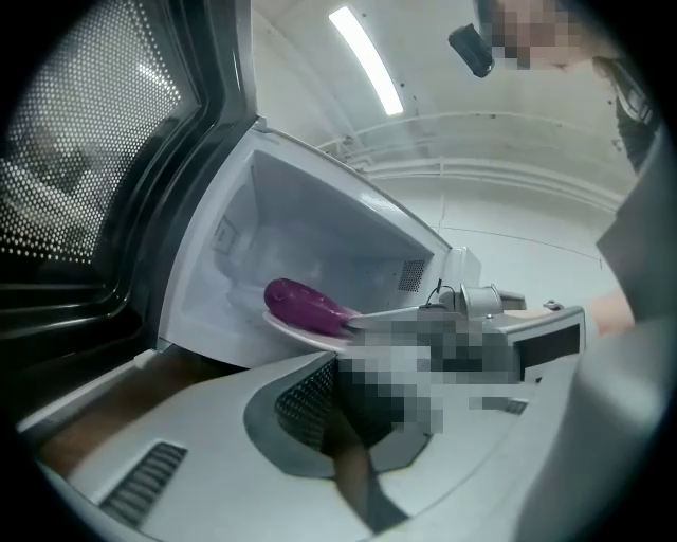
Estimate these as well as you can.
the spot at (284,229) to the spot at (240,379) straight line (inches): 14.1
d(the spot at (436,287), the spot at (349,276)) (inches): 9.2
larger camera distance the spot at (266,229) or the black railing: No black railing in view.
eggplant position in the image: (306,305)
